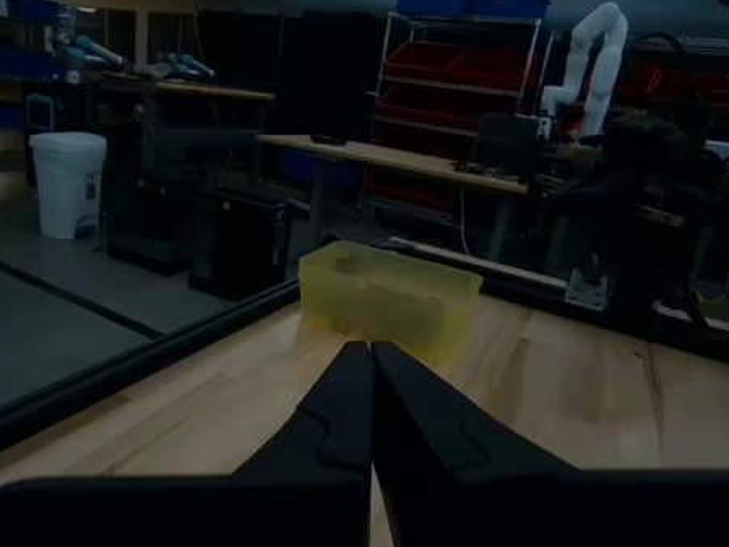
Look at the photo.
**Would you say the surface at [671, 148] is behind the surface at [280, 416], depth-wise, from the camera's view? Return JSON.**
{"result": true}

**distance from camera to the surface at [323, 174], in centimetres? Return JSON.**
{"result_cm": 347}

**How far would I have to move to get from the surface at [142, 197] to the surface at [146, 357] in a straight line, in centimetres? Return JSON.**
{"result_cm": 269}

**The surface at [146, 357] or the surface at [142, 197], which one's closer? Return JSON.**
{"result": "surface at [146, 357]"}

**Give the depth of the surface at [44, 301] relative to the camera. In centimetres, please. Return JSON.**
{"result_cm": 228}

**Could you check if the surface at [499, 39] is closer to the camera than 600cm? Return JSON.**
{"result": true}

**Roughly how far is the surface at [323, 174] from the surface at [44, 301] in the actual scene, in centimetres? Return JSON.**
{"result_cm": 185}

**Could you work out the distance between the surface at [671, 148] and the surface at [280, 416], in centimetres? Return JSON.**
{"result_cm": 47}

